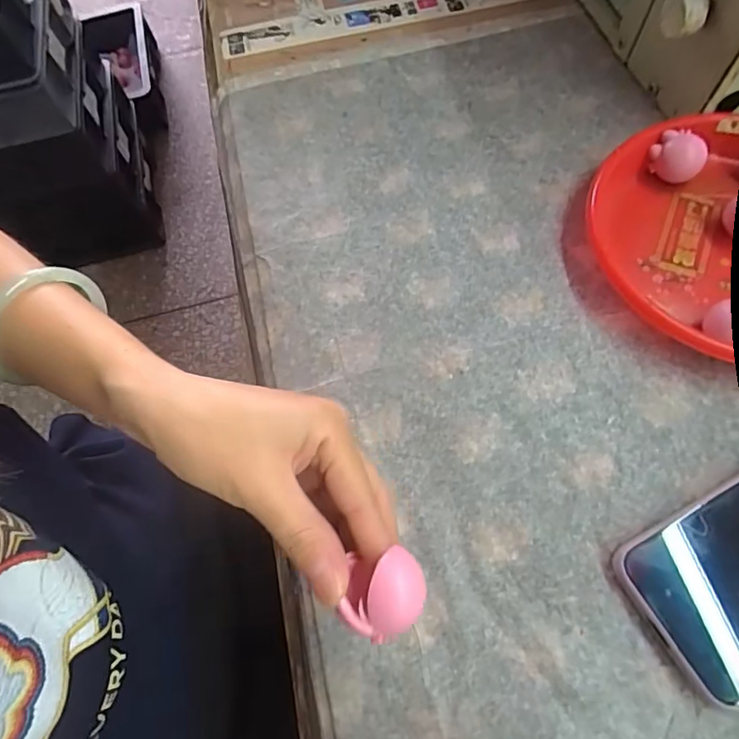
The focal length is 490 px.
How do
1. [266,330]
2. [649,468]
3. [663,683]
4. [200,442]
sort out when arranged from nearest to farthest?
[200,442]
[663,683]
[649,468]
[266,330]

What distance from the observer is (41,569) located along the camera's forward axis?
0.198 m

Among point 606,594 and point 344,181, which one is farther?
point 344,181

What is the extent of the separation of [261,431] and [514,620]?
0.514 ft

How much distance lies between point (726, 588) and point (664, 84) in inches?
13.20

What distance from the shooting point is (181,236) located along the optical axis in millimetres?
1325

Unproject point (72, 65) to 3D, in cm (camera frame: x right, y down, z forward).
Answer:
(-65.5, -67.0, 108.7)

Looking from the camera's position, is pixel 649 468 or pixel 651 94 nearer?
pixel 649 468

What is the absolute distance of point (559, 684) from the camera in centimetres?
22.9

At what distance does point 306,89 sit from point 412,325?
22.7 centimetres

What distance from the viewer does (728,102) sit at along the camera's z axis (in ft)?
1.074

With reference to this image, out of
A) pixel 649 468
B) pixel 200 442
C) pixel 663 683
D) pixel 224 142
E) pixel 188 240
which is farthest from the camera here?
pixel 188 240

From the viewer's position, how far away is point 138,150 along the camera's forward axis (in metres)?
1.345

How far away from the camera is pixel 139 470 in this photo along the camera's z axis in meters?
0.331

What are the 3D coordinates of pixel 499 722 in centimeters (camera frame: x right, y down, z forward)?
(5.9, 16.1, 22.4)

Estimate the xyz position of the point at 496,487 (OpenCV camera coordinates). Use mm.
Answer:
(68, 63, 265)

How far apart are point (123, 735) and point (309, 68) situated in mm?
480

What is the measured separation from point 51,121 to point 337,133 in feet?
2.933

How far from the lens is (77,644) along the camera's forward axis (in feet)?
0.699

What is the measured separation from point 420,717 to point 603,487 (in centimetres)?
14.5

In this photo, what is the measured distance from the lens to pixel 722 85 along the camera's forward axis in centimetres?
31.5

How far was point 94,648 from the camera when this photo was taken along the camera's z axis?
0.222 m

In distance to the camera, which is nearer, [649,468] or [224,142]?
[649,468]
